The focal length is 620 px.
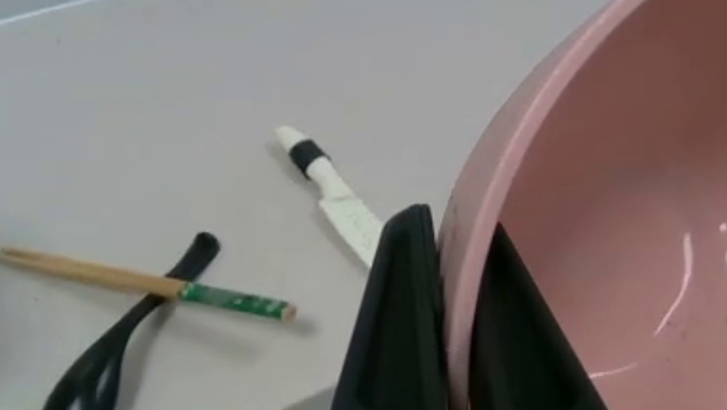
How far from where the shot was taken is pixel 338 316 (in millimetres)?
373

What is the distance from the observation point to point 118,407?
34.0 cm

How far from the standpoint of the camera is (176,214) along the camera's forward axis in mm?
464

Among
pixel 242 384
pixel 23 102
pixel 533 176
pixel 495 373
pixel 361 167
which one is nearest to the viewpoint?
pixel 495 373

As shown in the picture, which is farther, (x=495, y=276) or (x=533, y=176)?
(x=533, y=176)

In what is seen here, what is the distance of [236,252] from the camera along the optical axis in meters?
0.426

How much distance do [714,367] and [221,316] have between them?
0.292 m

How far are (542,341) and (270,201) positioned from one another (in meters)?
0.391

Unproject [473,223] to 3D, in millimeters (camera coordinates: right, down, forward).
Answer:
(16, 3, 92)

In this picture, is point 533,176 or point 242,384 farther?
point 242,384

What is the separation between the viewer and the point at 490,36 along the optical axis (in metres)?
0.627

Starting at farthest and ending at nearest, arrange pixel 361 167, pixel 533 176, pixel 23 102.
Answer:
pixel 23 102 > pixel 361 167 > pixel 533 176

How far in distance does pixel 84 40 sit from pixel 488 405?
2.410 feet

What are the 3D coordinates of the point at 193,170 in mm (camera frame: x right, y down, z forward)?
(-134, -25, 504)

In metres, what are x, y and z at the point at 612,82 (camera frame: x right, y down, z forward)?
(0.055, -0.027, 0.136)

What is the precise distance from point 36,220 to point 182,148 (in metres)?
0.123

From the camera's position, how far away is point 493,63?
0.587 metres

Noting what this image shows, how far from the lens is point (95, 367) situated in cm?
33.1

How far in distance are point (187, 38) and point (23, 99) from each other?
171mm

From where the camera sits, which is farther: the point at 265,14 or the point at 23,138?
the point at 265,14

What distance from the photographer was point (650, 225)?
0.158 m

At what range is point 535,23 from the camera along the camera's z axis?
640 millimetres

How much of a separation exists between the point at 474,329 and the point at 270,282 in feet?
1.052
